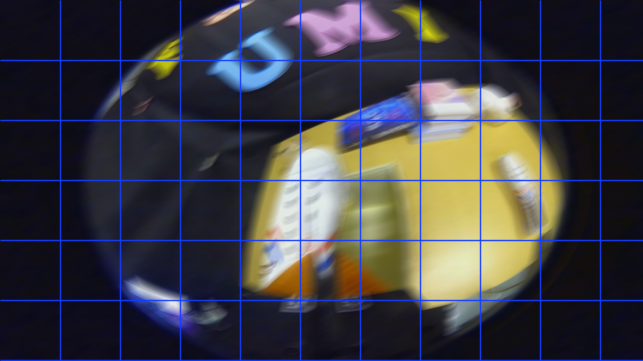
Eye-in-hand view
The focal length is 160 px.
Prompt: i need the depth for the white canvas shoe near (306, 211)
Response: The white canvas shoe near (306, 211) has a depth from the camera of 15 centimeters.

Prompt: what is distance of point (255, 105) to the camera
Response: Measured from the camera, point (255, 105) is 66 centimeters away.

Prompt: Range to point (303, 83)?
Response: In this image, the depth of point (303, 83) is roughly 57 centimeters.

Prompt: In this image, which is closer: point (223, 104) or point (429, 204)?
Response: Between point (223, 104) and point (429, 204), the one more in the foreground is point (429, 204).

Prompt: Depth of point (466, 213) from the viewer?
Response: The camera sees point (466, 213) at a depth of 26 centimeters.

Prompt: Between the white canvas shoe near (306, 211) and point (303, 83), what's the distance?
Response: distance from the white canvas shoe near (306, 211) to point (303, 83) is roughly 69 centimeters

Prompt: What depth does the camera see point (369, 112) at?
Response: From the lens, point (369, 112) is about 52 centimeters away.

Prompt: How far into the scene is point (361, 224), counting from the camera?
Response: The z-distance from the camera to point (361, 224) is 38 centimeters.

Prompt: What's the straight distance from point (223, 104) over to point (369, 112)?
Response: The straight-line distance between point (223, 104) and point (369, 112) is 71 centimeters.

